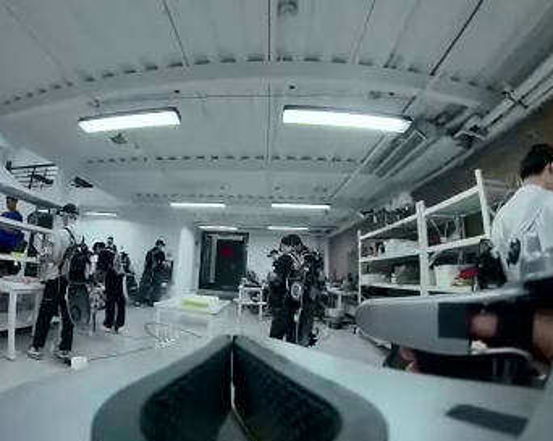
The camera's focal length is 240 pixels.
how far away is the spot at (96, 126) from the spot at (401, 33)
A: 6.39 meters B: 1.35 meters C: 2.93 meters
C
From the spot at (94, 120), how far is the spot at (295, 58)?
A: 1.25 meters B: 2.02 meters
B
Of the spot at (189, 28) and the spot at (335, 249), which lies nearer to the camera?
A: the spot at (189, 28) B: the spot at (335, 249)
A
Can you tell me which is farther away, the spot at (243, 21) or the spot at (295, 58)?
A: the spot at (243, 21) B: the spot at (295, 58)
B
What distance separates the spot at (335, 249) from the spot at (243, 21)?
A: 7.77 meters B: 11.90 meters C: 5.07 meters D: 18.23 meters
C
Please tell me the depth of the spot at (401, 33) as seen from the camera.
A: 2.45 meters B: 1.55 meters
B
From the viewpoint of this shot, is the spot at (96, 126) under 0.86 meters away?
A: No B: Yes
A
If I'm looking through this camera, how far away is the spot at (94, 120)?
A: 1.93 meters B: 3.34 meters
A
